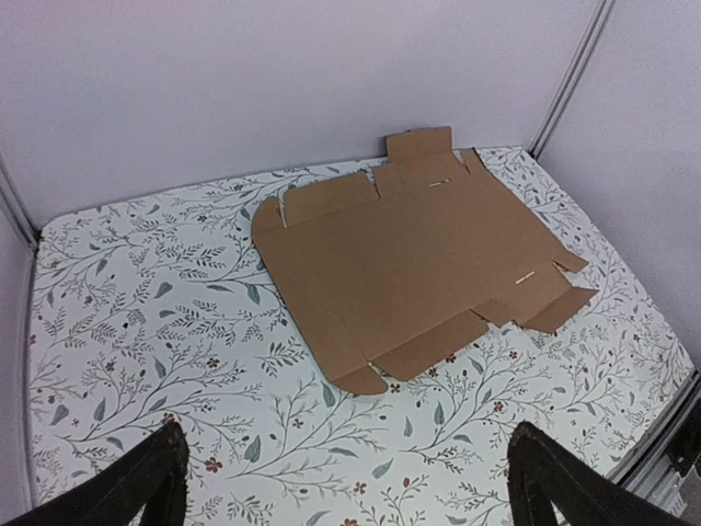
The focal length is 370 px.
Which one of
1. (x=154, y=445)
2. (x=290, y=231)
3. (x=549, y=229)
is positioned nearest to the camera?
(x=154, y=445)

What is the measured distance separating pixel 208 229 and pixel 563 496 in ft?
1.88

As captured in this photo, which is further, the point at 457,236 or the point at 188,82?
the point at 457,236

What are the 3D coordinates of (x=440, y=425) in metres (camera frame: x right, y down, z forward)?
(0.116, 0.208, 0.421)

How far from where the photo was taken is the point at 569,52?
0.69 meters

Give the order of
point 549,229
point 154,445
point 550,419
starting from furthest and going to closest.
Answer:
point 549,229
point 550,419
point 154,445

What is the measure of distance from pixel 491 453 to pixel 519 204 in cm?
52.0

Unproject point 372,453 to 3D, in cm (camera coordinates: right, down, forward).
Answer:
(3.0, 22.6, 39.1)

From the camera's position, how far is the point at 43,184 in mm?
469

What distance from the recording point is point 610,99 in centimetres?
67.5

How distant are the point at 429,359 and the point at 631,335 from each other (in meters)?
0.44

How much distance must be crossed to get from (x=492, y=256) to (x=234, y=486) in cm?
52.9

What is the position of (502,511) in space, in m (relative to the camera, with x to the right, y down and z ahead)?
(0.189, 0.308, 0.355)

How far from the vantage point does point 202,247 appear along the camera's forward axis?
535 mm

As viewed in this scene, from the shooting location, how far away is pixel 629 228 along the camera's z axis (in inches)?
28.07

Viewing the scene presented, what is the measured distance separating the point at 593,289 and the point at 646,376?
0.20 meters

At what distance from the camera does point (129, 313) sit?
44.6 cm

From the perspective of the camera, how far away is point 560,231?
703 mm

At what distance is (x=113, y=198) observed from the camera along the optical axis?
0.56 m

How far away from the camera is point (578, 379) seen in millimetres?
486

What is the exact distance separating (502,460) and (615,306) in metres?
0.41

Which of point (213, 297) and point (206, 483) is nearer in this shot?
point (206, 483)

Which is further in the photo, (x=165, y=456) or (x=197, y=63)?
(x=197, y=63)
